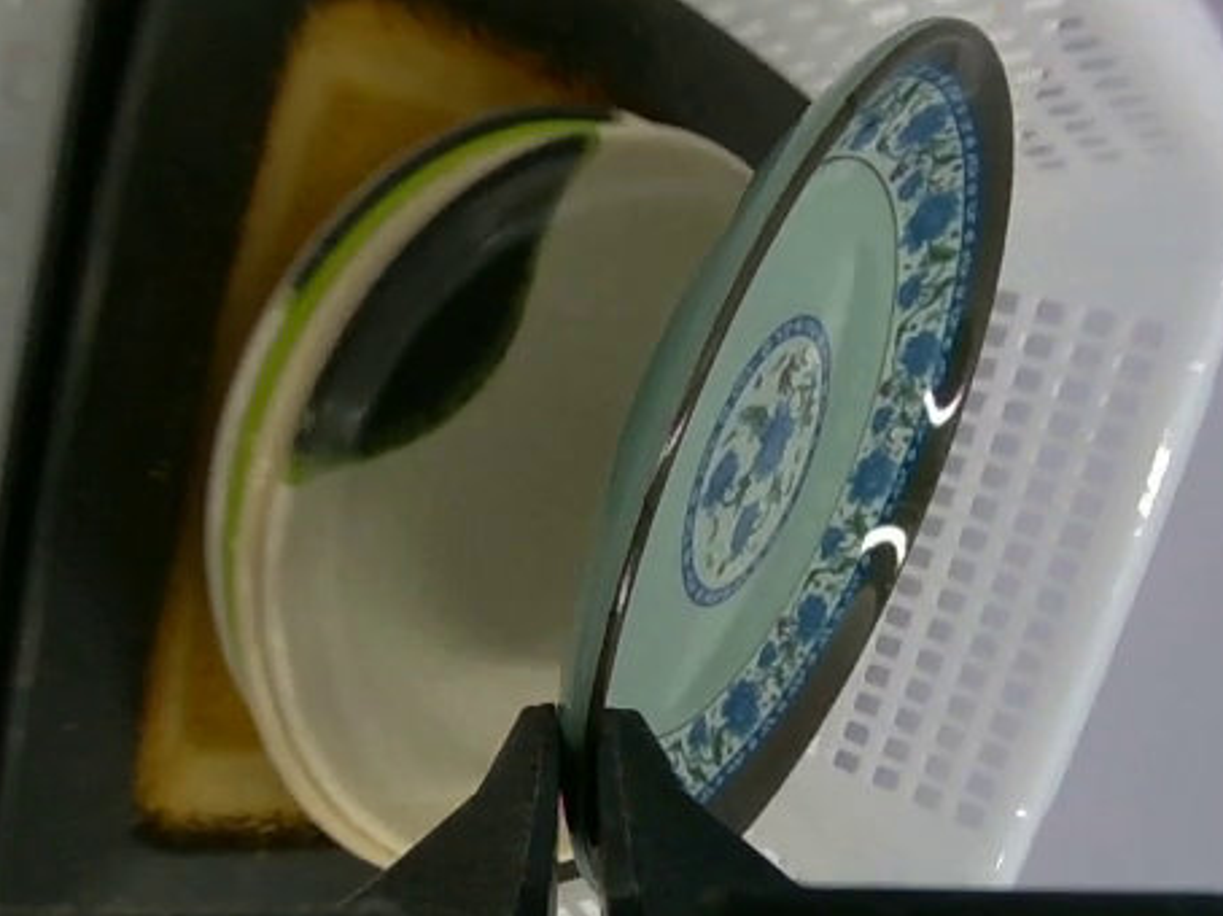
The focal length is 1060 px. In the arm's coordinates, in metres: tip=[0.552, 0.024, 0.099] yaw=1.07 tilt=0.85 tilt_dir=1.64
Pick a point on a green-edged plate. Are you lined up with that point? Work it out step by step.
Green-edged plate: at (243, 467)
Spot straight below the gripper: (324, 588)
Gap right in the image ≈ -0.012 m
Gap up in the image ≈ 0.026 m
Image right, in the arm's axes = (cos(yaw), sin(yaw)) = (cos(1.07), sin(1.07)) = (0.480, 0.877)
Image up, in the arm's axes = (-sin(yaw), cos(yaw)) = (-0.877, 0.480)
Move = gap right · image right + gap up · image up = -0.012 · (0.480, 0.877) + 0.026 · (-0.877, 0.480) = (-0.029, 0.002) m
Target = tip + move = (0.552, 0.024) + (-0.029, 0.002) = (0.523, 0.026) m
Length of the move = √((-0.029)² + 0.002²) = 0.029 m
Lined up (within 0.02 m)? 0.029 ≥ 0.02, so no
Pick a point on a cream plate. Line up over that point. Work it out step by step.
Cream plate: at (440, 639)
Spot straight below the gripper: (324, 588)
Gap right in the image ≈ 0.024 m
Gap up in the image ≈ -0.020 m
Image right, in the arm's axes = (cos(yaw), sin(yaw)) = (cos(1.07), sin(1.07)) = (0.480, 0.877)
Image up, in the arm's axes = (-sin(yaw), cos(yaw)) = (-0.877, 0.480)
Move = gap right · image right + gap up · image up = 0.024 · (0.480, 0.877) + (-0.020) · (-0.877, 0.480) = (0.029, 0.011) m
Target = tip + move = (0.552, 0.024) + (0.029, 0.011) = (0.581, 0.035) m
Length of the move = √(0.029² + 0.011²) = 0.031 m
Lined up already (within 0.02 m)? 0.031 ≥ 0.02, so no
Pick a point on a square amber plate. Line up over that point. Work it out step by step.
Square amber plate: at (348, 101)
Spot straight below the gripper: (324, 588)
Gap right in the image ≈ 0.022 m
Gap up in the image ≈ 0.080 m
Image right, in the arm's axes = (cos(yaw), sin(yaw)) = (cos(1.07), sin(1.07)) = (0.480, 0.877)
Image up, in the arm's axes = (-sin(yaw), cos(yaw)) = (-0.877, 0.480)
Move = gap right · image right + gap up · image up = 0.022 · (0.480, 0.877) + 0.080 · (-0.877, 0.480) = (-0.060, 0.058) m
Target = tip + move = (0.552, 0.024) + (-0.060, 0.058) = (0.492, 0.082) m
Length of the move = √((-0.060)² + 0.058²) = 0.083 m
Lined up already (within 0.02 m)? 0.083 ≥ 0.02, so no
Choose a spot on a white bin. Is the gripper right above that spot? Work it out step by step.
White bin: at (1086, 480)
Spot straight below the gripper: (324, 588)
Gap right in the image ≈ 0.232 m
Gap up in the image ≈ -0.027 m, ignoring height (the point only appears above the landing spot because of the viewpoint)
Image right, in the arm's axes = (cos(yaw), sin(yaw)) = (cos(1.07), sin(1.07)) = (0.480, 0.877)
Image up, in the arm's axes = (-sin(yaw), cos(yaw)) = (-0.877, 0.480)
Move = gap right · image right + gap up · image up = 0.232 · (0.480, 0.877) + (-0.027) · (-0.877, 0.480) = (0.135, 0.191) m
Target = tip + move = (0.552, 0.024) + (0.135, 0.191) = (0.687, 0.215) m
Length of the move = √(0.135² + 0.191²) = 0.234 m
Lined up (within 0.02 m)? 0.234 ≥ 0.02, so no
